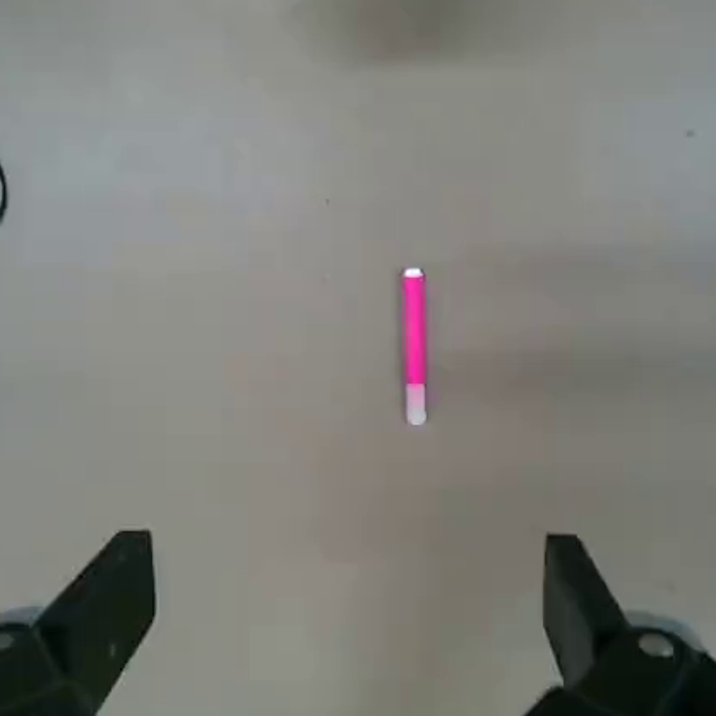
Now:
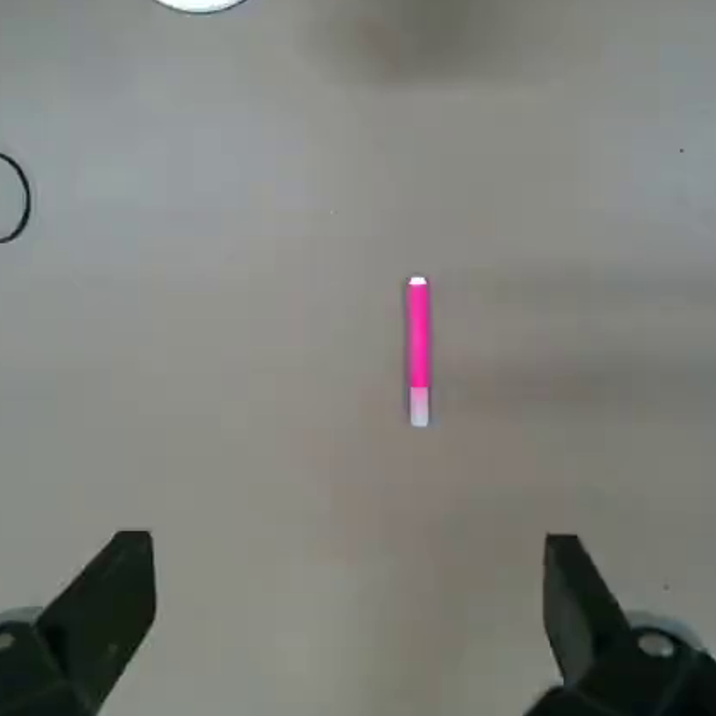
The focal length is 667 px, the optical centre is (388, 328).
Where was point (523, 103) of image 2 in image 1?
[520, 85]
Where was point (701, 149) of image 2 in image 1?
[707, 132]
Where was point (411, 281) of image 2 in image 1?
[406, 273]
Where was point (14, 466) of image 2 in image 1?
out of view
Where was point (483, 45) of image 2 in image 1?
[479, 24]
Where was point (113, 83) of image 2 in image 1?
[91, 67]
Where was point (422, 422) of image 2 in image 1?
[419, 418]
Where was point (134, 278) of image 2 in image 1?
[117, 271]
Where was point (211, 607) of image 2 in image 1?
[203, 609]
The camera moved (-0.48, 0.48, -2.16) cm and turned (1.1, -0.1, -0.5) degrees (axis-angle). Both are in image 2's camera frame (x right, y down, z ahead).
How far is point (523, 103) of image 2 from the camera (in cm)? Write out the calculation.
Match in image 1: (520, 85)
Lens distortion: small
With the camera's turn undone = (520, 85) rotated by (-1.1, 0.1, 0.5) degrees = (522, 100)
Shift in y = 100 - 103 = -3 px, too small to triangulate
Depth by eye ≈ 55.8 cm
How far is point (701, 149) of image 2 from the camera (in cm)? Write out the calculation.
Match in image 1: (707, 132)
Lens distortion: small
With the camera's turn undone = (707, 132) rotated by (-1.1, 0.1, 0.5) degrees = (708, 148)
Shift in x = 708 - 701 = 7 px, too small to triangulate
Depth by eye ≈ 56.5 cm
